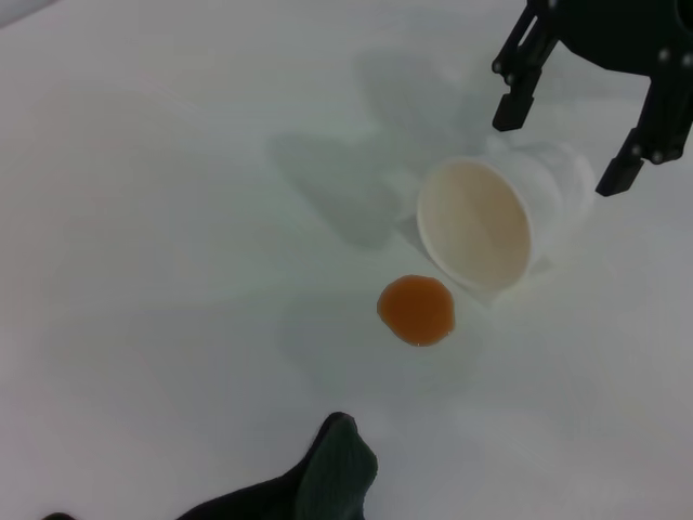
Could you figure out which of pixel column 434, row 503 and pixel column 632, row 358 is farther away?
pixel column 632, row 358
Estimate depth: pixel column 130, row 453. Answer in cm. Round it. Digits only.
28
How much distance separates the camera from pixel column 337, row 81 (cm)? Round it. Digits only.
48
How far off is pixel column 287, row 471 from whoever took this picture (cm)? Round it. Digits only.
28
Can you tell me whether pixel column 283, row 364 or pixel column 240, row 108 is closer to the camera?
pixel column 283, row 364
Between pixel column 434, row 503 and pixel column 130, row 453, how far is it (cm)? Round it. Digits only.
13
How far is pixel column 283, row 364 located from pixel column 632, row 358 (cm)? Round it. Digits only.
18
